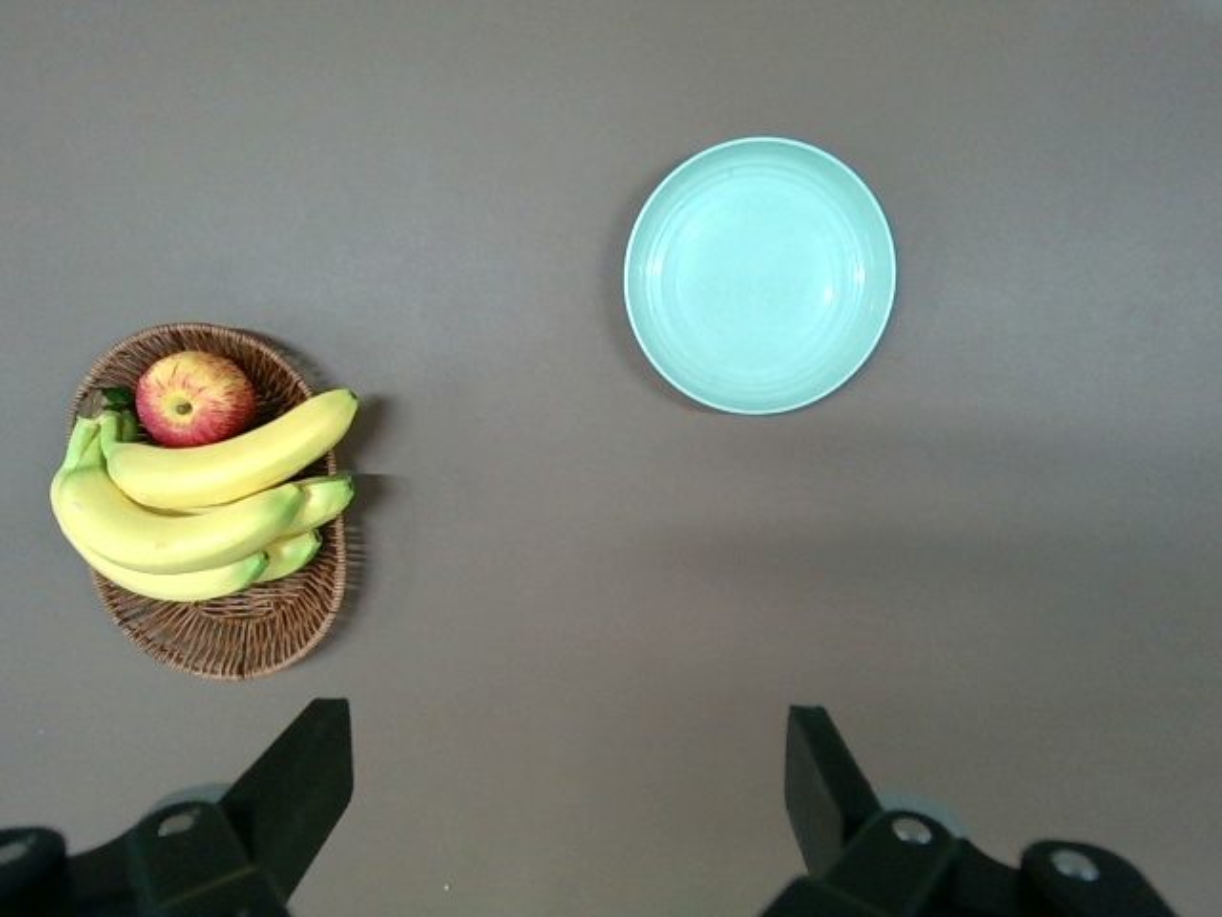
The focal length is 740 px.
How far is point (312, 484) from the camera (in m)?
0.534
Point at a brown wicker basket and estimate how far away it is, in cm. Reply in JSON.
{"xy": [252, 631], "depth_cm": 59.7}
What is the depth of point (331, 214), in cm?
56.0
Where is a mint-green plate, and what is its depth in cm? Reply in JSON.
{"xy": [760, 249], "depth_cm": 55.8}
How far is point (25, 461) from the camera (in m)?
0.592
